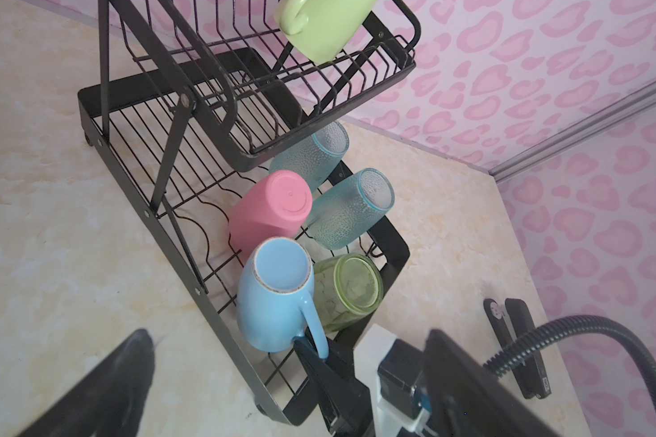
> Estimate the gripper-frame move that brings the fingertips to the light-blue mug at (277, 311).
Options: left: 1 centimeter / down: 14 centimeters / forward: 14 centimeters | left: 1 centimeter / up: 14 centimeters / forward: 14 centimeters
left: 1 centimeter / down: 14 centimeters / forward: 14 centimeters
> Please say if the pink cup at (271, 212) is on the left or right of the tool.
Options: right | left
left
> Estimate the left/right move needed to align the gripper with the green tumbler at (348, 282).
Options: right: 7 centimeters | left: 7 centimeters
right: 7 centimeters
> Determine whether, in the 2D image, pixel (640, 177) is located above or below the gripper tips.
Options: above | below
above
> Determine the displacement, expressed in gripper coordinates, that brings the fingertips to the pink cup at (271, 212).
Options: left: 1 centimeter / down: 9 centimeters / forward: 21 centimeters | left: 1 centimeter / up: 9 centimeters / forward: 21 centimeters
left: 1 centimeter / down: 9 centimeters / forward: 21 centimeters
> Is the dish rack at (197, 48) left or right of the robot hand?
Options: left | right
left
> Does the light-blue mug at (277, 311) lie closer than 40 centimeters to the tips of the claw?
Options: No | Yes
Yes
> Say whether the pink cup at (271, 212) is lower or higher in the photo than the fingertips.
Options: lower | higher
higher
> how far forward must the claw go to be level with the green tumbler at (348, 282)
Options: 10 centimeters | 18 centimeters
18 centimeters
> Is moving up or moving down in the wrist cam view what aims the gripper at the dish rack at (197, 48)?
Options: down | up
up
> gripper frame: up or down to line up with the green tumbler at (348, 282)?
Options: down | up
down
